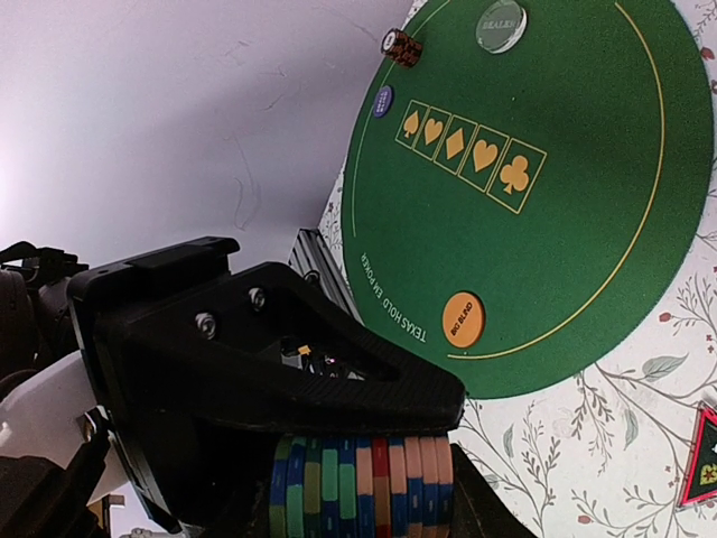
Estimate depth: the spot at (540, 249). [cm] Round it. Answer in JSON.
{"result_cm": 27}

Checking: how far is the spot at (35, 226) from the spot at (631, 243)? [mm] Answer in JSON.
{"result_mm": 832}

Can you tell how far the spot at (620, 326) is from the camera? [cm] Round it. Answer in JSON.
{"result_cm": 20}

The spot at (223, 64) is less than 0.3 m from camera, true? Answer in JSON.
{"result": false}

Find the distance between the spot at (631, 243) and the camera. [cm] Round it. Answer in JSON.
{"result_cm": 20}

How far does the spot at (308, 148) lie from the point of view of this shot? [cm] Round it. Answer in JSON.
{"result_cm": 62}

